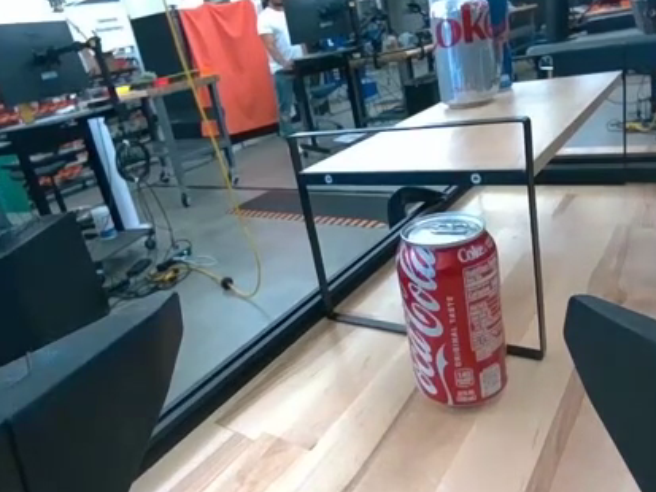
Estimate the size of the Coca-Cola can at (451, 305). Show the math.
Real size ≈ 12.9 cm
Edges: (442, 213), (462, 405)
Size in pixels = √((462 - 442)² + (405 - 213)²) = 193 px
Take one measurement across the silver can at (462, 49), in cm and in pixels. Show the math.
Real size ≈ 6.2 cm
Edges: (436, 54), (492, 44)
Size in pixels = √((492 - 436)² + (54 - 44)²) = 57 px
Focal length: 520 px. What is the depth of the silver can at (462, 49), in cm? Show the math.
Depth = focal length · real size / size in pixels = 520 · 6.2 / 57 = 56.6 cm
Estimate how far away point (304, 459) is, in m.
0.338
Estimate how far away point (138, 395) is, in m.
0.086
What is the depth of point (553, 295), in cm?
45.4
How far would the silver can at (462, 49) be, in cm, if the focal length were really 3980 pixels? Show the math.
Depth = focal length · real size / size in pixels = 3980 · 6.2 / 57 = 432.9 cm
